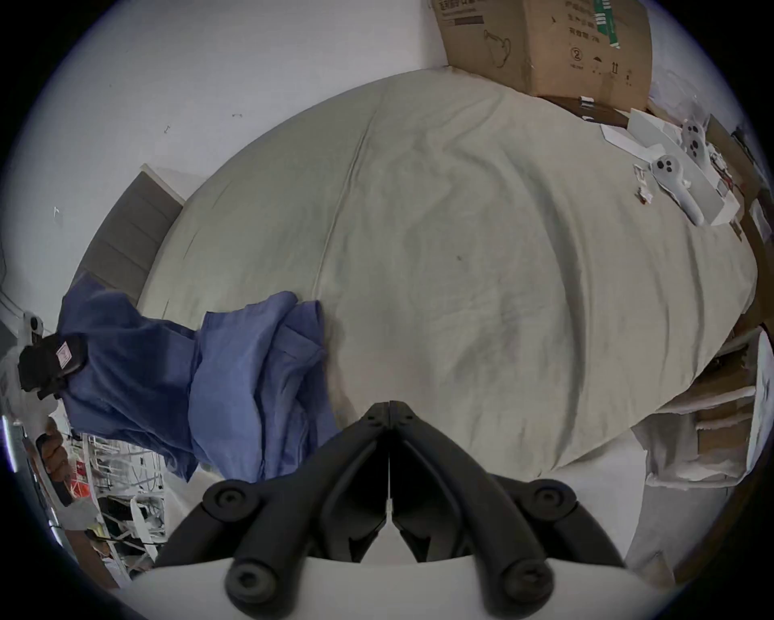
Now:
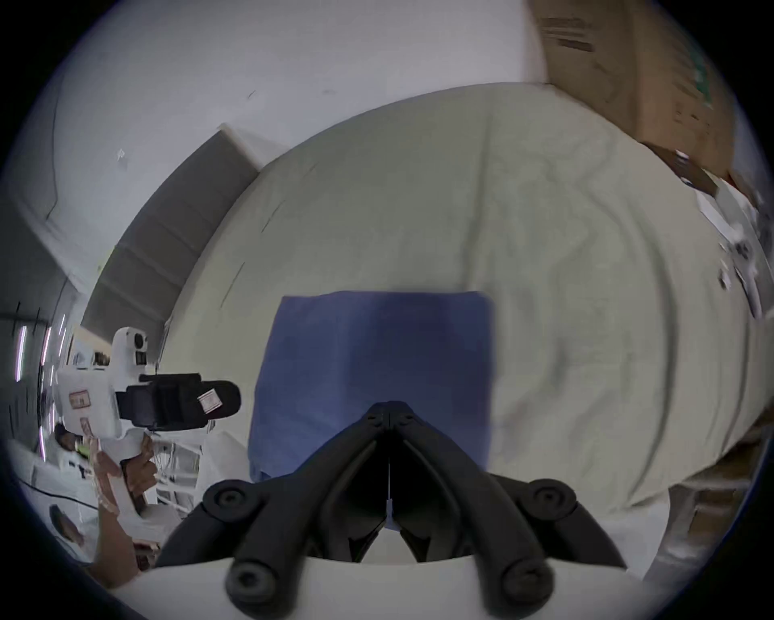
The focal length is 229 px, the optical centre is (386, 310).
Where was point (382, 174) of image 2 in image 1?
[271, 187]
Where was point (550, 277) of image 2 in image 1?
[406, 238]
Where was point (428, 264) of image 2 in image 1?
[296, 258]
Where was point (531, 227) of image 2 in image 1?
[390, 197]
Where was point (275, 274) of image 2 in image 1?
[190, 302]
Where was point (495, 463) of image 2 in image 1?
hidden
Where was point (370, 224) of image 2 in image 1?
[256, 236]
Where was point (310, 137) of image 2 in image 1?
[224, 163]
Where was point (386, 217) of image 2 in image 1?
[268, 226]
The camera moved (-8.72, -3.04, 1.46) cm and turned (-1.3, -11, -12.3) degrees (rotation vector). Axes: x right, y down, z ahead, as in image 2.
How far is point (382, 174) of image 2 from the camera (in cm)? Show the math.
In image 1: (271, 187)
Lens distortion: too large to triangulate
Estimated depth ≈ 38.2 cm
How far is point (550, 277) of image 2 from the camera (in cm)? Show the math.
In image 1: (406, 238)
Lens distortion: too large to triangulate
Estimated depth ≈ 18.6 cm
